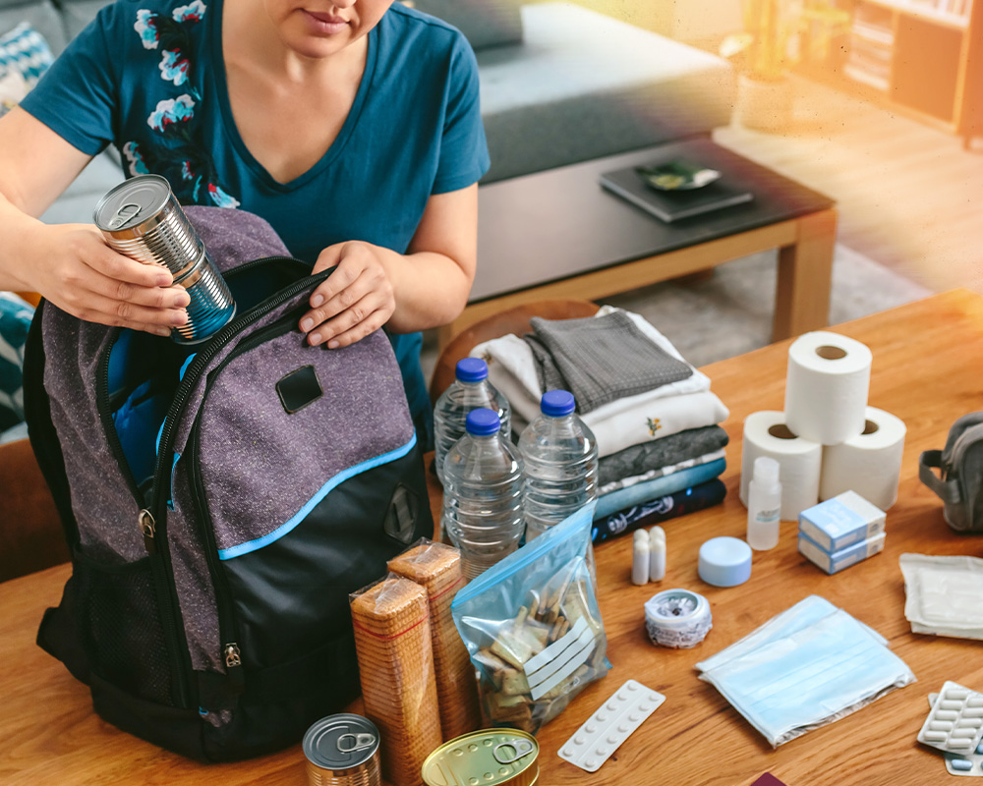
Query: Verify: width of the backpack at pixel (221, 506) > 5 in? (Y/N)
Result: Y
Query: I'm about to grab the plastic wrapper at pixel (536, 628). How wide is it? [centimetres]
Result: Maybe 18.7 cm.
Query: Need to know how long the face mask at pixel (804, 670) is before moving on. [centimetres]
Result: Probably 17.5 cm.
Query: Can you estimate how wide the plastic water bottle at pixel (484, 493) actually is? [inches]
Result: Roughly 2.8 in.
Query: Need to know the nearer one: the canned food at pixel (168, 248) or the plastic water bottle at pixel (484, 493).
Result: Looks like the canned food.
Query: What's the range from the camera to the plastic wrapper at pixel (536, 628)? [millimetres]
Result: Around 1261 mm.
